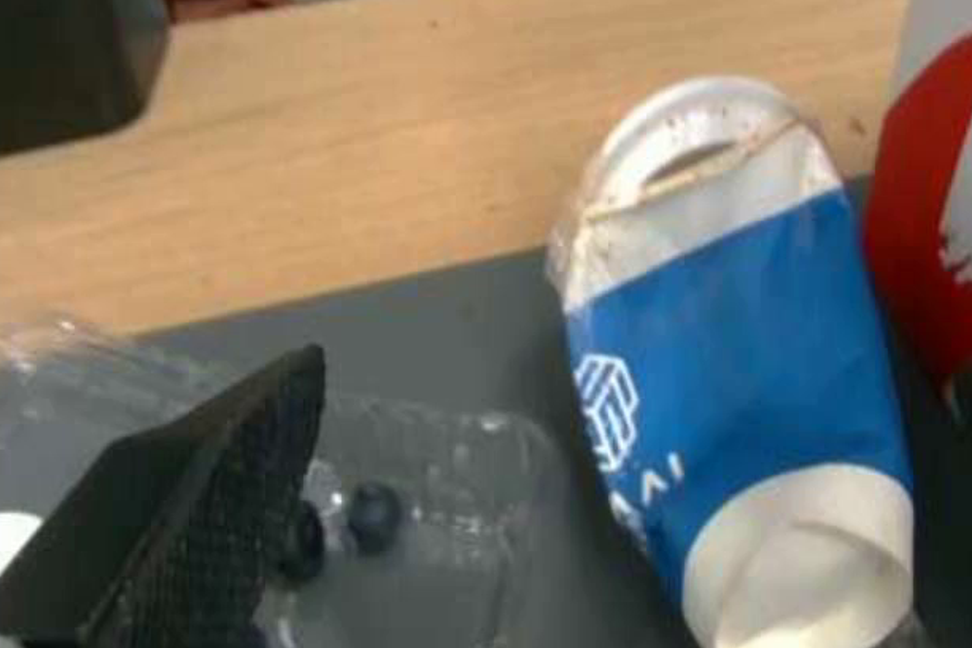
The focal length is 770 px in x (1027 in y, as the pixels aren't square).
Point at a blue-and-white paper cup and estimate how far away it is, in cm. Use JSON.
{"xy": [737, 399], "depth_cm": 21.7}
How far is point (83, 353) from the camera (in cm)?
27.1
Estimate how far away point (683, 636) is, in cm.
22.5
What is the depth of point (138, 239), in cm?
35.8
